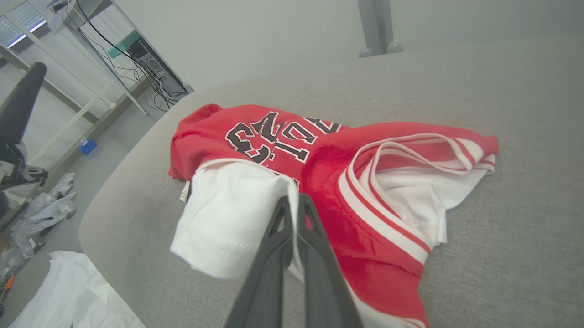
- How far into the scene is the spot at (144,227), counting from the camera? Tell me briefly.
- Roughly 33.0 cm.
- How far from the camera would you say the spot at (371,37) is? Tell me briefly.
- Somewhere near 59.9 cm.
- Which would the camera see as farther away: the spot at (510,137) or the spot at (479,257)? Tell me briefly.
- That's the spot at (510,137).
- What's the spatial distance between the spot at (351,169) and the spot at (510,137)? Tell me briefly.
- Around 14.5 cm.
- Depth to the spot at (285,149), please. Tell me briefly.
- It's about 23.6 cm away.
